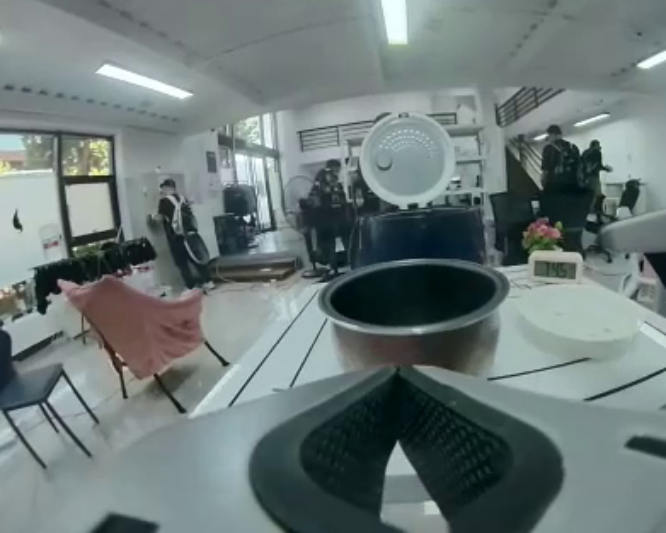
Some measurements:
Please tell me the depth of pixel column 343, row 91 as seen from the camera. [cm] Maybe 335 centimetres.
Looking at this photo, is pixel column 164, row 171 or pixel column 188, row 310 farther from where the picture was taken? Pixel column 164, row 171, it's more distant.
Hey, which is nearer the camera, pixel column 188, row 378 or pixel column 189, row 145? Going with pixel column 188, row 378.
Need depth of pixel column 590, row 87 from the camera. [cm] Maybe 226 centimetres.
